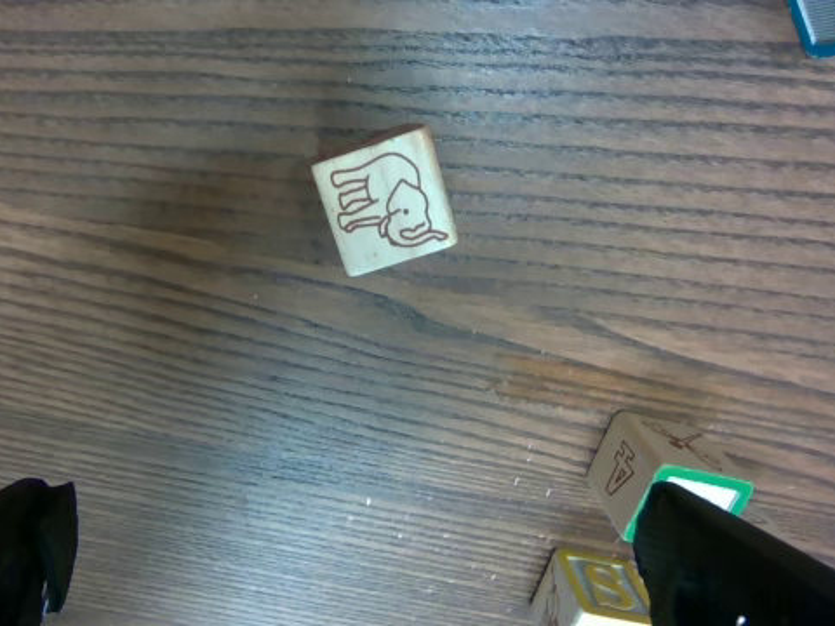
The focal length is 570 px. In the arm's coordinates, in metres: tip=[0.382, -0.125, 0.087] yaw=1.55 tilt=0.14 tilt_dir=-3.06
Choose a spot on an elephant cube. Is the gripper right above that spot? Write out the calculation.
Elephant cube: pixel (381, 202)
Where the gripper would land: (336, 327)
Error right in the picture ≈ 0.011 m
Error up in the picture ≈ 0.044 m
Picture right, in the arm's axes = (cos(yaw), sin(yaw)) = (cos(1.55), sin(1.55)) = (0.021, 1.000)
Picture up, in the arm's axes = (-sin(yaw), cos(yaw)) = (-1.000, 0.021)
Move = error right × picture right + error up × picture up = 0.011 × (0.021, 1.000) + 0.044 × (-1.000, 0.021) = (-0.044, 0.012) m
New position = tip + move = (0.382, -0.125) + (-0.044, 0.012) = (0.338, -0.113) m
Length of the move = √((-0.044)² + 0.012²) = 0.046 m
Lined up (within 0.02 m)? 0.046 ≥ 0.02, so no
